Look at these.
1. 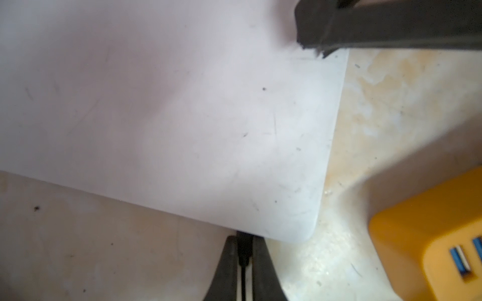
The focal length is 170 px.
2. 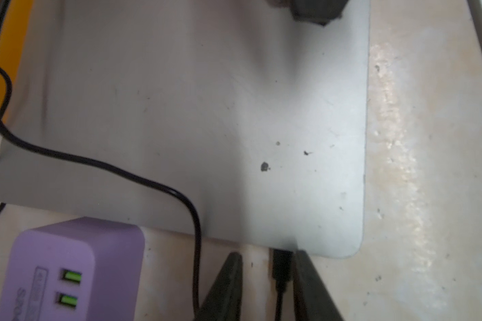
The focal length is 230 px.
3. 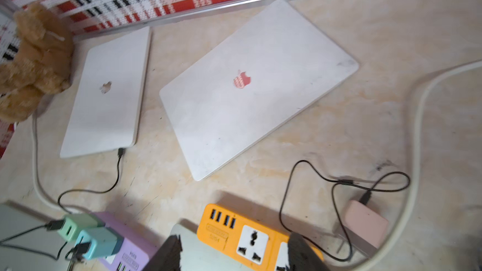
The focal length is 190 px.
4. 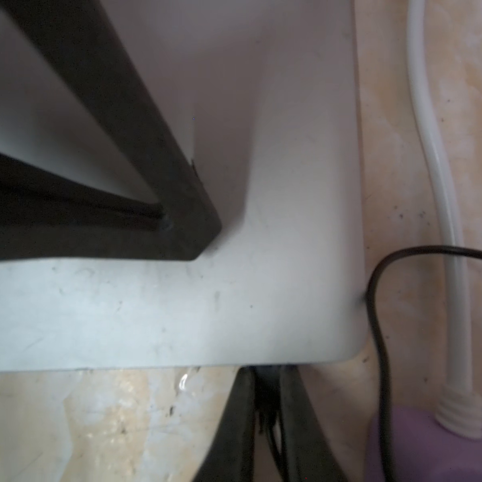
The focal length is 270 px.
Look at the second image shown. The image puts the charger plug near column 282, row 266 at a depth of 106 mm.
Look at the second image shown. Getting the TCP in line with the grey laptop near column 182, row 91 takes 43 mm left and 52 mm up.
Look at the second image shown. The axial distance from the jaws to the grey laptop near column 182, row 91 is 55 mm.
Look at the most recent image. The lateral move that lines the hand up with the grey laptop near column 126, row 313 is 47 mm left.
